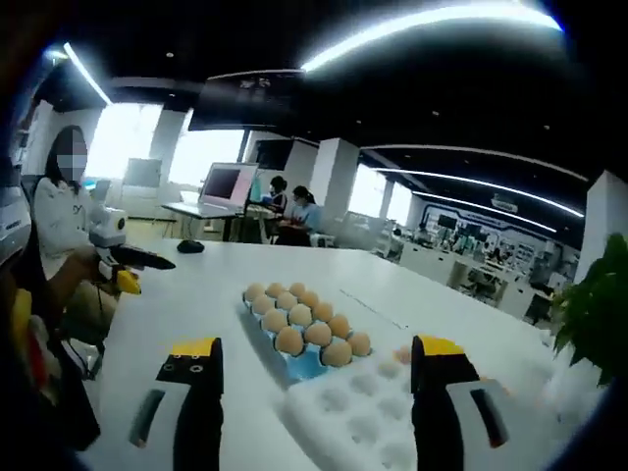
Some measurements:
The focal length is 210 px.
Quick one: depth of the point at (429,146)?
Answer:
335.0 centimeters.
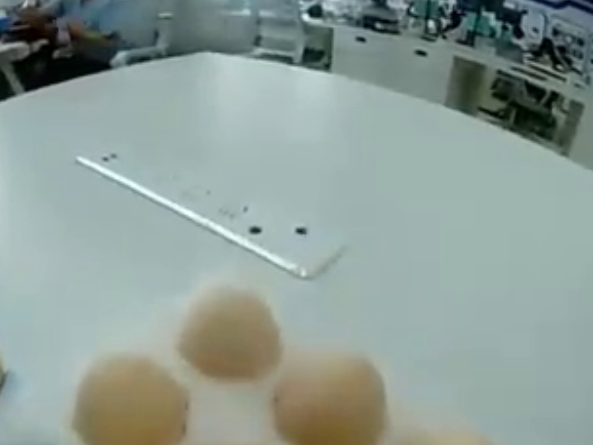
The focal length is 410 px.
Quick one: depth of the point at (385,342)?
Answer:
22.1 centimeters.
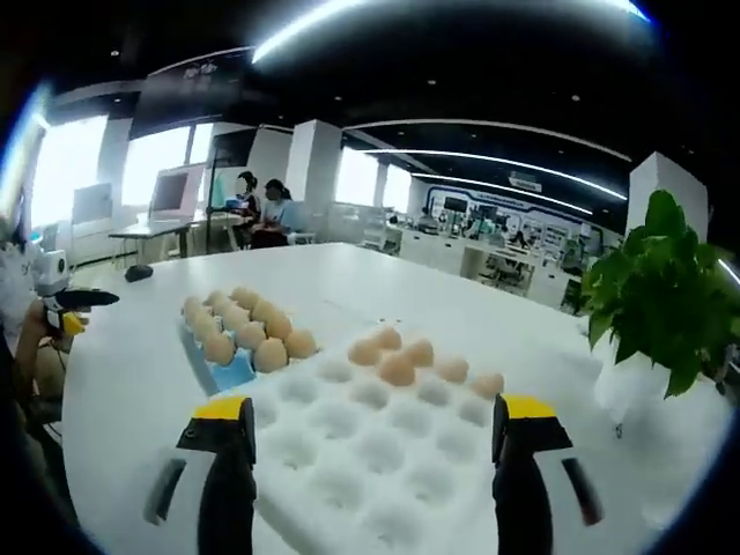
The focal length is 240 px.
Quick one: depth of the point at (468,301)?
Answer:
69.3 centimeters.
